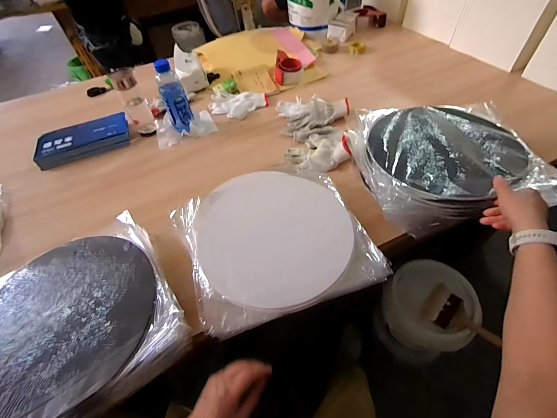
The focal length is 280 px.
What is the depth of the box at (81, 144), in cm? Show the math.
Opposite edges: (33, 155), (128, 127)
Physical size ≈ 30.8 cm
Size in the image = √((128 - 33)² + (155 - 127)²) = 99 px
Depth = focal length × physical size / size in the image = 280 × 30.8 / 99 = 87.1 cm
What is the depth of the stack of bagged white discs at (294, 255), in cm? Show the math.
Opposite edges: (198, 318), (381, 251)
Physical size ≈ 40.3 cm
Size in the image = √((381 - 198)² + (318 - 251)²) = 195 px
Depth = focal length × physical size / size in the image = 280 × 40.3 / 195 = 57.9 cm
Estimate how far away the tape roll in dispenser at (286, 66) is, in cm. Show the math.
Opposite edges: (283, 51), (283, 86)
Physical size ≈ 12.7 cm
Size in the image = 86 - 51 = 35 px
Depth = focal length × physical size / size in the image = 280 × 12.7 / 35 = 101.6 cm
